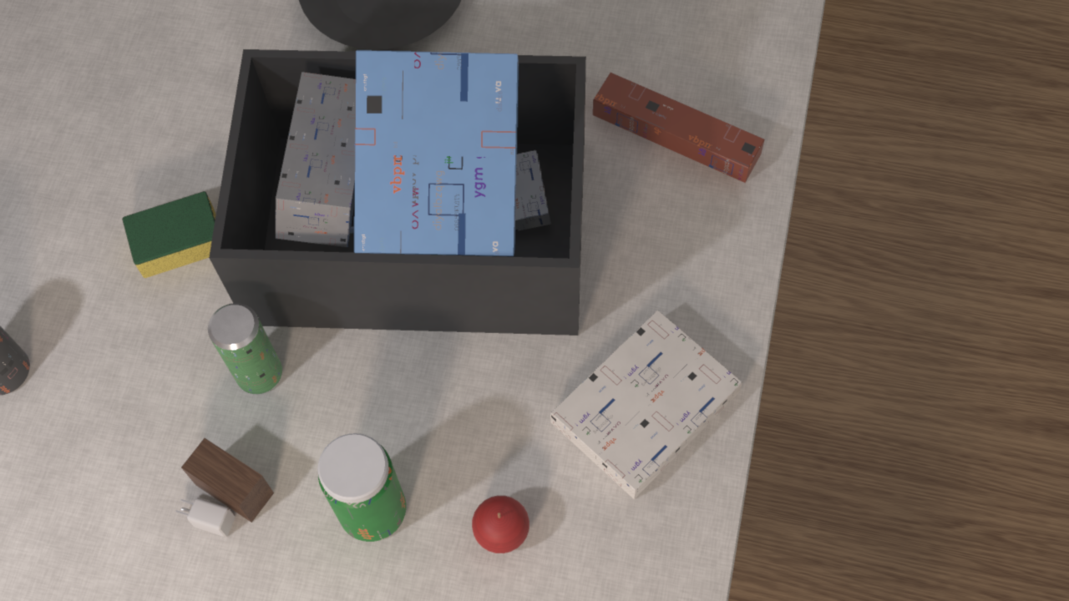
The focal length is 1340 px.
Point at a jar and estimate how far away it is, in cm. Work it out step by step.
Position in the image: (362, 487)
Edge pixels: (329, 503), (394, 471)
Span in the image = sqrt((394 - 329)^2 + (503 - 471)^2) = 72 px
Actual span ≈ 7.0 cm
Depth = focal length * actual span / span in the image = 1340 * 7.0 / 72 = 130.3 cm
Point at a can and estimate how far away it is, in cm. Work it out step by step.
Position in the image: (245, 348)
Edge pixels: (223, 360), (267, 337)
Span in the image = sqrt((267 - 223)^2 + (360 - 337)^2) = 50 px
Actual span ≈ 5.1 cm
Depth = focal length * actual span / span in the image = 1340 * 5.1 / 50 = 136.7 cm
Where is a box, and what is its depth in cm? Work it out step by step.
Position in the image: (319, 164)
Edge pixels: (285, 154), (354, 164)
Span in the image = sqrt((354 - 285)^2 + (164 - 154)^2) = 70 px
Actual span ≈ 7.2 cm
Depth = focal length * actual span / span in the image = 1340 * 7.2 / 70 = 137.8 cm
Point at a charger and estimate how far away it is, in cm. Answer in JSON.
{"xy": [209, 517], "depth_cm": 139.9}
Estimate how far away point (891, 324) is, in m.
2.17
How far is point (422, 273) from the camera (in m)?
1.39
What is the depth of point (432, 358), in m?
1.51
